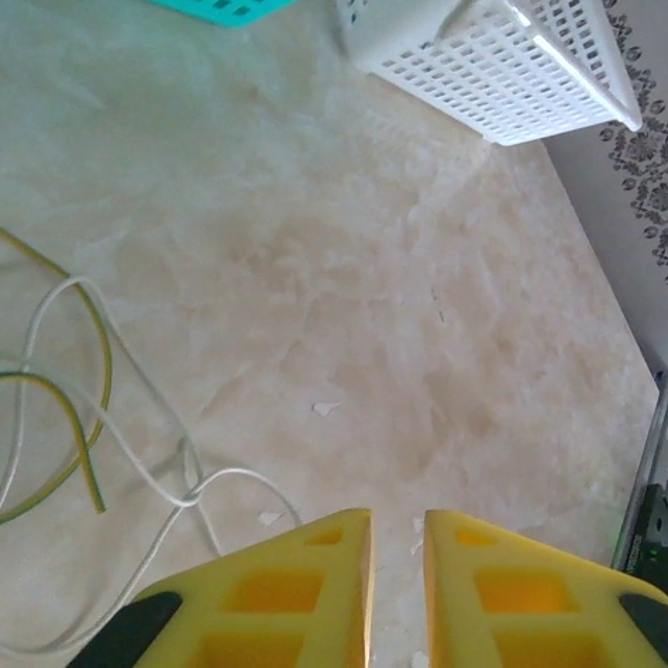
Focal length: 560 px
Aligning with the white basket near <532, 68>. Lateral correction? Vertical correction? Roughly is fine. right: 3 inches and up: 3 inches
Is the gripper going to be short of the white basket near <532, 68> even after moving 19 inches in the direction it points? no
